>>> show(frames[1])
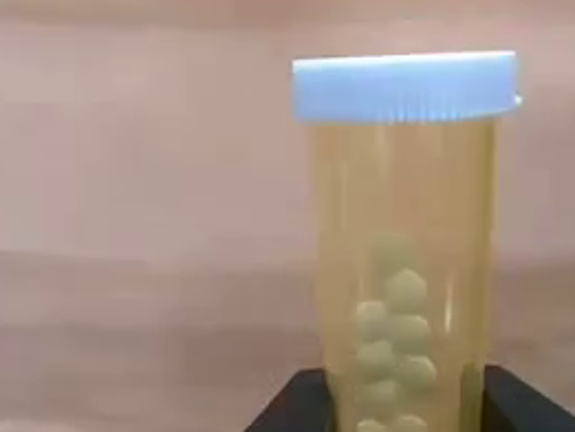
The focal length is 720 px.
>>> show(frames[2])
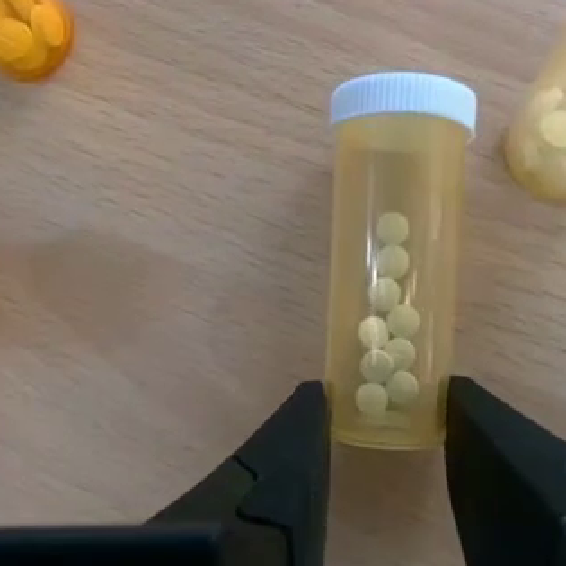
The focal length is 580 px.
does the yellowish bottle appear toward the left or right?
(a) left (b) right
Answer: b
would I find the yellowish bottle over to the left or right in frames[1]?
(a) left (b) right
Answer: b
